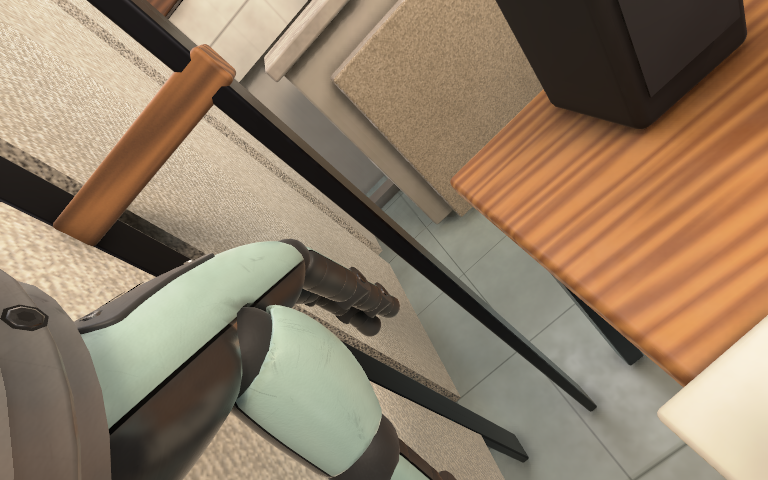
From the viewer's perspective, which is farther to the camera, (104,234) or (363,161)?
(363,161)

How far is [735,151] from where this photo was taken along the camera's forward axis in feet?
1.016

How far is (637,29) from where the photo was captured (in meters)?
0.310

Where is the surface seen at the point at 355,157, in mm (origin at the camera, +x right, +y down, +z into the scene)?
(-179, -518, 2275)

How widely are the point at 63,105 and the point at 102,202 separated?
0.294m

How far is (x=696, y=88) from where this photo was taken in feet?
1.205

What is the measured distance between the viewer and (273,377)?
0.071 m

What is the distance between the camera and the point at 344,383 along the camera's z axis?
78mm

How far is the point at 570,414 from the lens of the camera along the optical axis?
3.076 feet

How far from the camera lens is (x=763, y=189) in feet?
0.921

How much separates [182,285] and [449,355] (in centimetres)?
130.4

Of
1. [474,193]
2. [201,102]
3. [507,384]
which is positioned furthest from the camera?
[507,384]

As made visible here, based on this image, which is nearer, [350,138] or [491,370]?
[491,370]

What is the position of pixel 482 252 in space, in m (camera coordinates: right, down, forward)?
(0.393, 0.050, 1.446)

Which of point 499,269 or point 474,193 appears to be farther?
point 499,269

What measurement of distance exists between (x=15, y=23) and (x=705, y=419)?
0.996 metres

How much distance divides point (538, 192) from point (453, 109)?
3.194ft

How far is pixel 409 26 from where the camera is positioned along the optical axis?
3.720ft

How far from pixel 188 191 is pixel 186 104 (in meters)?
0.320

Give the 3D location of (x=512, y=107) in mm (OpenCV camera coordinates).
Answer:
(487, -502, 1371)

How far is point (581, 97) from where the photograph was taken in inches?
16.32

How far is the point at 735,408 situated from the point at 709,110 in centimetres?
27.7

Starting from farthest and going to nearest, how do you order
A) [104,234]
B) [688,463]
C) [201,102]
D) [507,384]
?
[507,384]
[688,463]
[104,234]
[201,102]
